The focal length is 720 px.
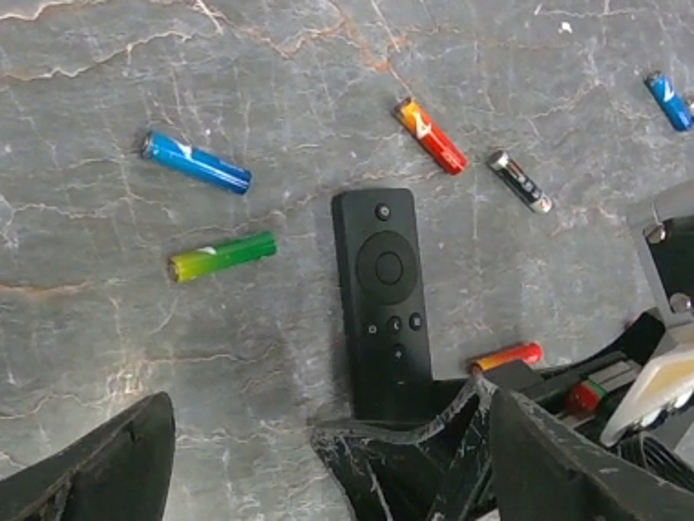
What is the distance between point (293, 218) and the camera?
30.4cm

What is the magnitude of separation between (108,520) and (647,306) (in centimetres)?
39.7

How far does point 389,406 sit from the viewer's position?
12.16 inches

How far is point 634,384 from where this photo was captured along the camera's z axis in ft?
0.69

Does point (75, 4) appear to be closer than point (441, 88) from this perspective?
Yes

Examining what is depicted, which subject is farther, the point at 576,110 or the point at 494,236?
the point at 576,110

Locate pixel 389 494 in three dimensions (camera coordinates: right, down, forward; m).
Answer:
(0.015, 0.082, 0.246)

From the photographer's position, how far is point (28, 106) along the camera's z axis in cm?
25.0

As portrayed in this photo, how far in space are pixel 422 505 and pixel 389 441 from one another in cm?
2.4

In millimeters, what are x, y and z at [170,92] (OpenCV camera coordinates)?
(-67, -64, 279)

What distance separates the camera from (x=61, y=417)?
0.25m

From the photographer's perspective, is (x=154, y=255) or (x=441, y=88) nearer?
(x=154, y=255)

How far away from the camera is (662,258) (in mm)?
191

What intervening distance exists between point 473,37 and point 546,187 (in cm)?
8.8

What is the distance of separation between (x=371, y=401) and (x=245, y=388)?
0.182 feet

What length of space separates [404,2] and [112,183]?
0.17m

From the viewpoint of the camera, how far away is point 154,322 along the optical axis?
0.27 metres

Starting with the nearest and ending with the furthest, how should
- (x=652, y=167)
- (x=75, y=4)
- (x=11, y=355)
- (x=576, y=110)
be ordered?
1. (x=11, y=355)
2. (x=75, y=4)
3. (x=576, y=110)
4. (x=652, y=167)

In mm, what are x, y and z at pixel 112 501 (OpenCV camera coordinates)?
(-36, 37, 107)

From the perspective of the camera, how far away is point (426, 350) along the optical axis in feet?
1.06

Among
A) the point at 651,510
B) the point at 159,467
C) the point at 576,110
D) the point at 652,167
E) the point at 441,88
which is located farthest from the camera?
the point at 652,167

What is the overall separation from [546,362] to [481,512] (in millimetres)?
185

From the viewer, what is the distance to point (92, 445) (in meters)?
0.11
